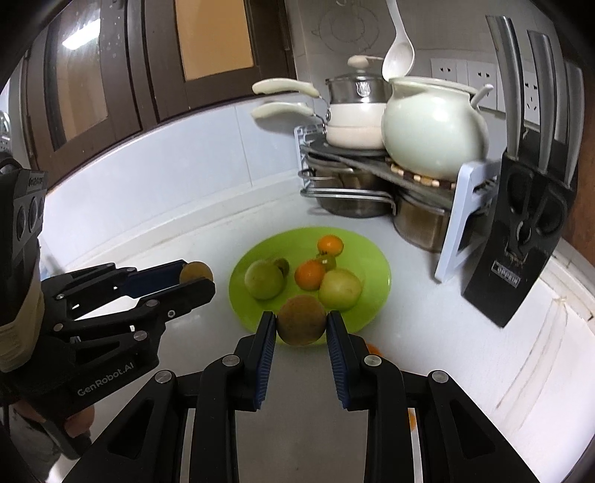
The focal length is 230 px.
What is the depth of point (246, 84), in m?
0.427
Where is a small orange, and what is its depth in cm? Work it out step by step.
Location: (331, 245)
Endpoints: (317, 242), (343, 247)
Span in pixels = sqrt((343 - 317)^2 + (247 - 242)^2) = 26 px
Actual span ≈ 3.9 cm
Distance from the camera = focal length * actual span / span in pixels = 230 * 3.9 / 26 = 34.5 cm
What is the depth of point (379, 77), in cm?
29.0
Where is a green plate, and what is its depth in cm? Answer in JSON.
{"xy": [360, 257], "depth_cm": 32.9}
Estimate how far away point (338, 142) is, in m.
0.376
